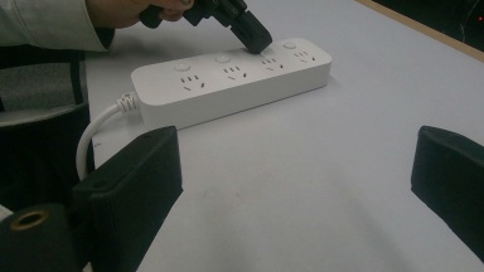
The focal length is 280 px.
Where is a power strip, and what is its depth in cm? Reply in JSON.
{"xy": [193, 90], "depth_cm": 23.6}
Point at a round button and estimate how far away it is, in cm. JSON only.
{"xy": [290, 45], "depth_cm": 31.7}
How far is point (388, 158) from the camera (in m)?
0.24
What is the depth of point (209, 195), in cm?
19.4
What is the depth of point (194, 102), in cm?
23.3
